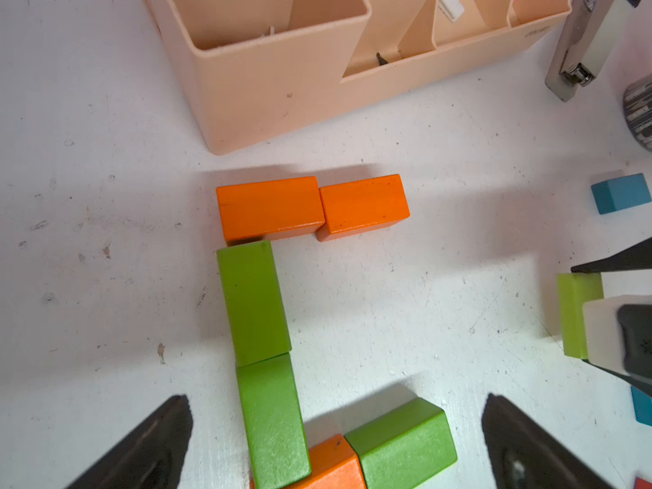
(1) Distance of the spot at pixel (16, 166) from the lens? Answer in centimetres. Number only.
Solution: 16.8
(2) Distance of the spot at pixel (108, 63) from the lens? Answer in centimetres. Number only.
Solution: 18.9
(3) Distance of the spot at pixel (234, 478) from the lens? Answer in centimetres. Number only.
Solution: 17.4
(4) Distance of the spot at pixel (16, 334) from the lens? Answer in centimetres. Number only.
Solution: 15.8
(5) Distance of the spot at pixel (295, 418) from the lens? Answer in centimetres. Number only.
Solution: 16.1
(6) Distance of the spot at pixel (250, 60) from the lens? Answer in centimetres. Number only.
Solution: 12.7
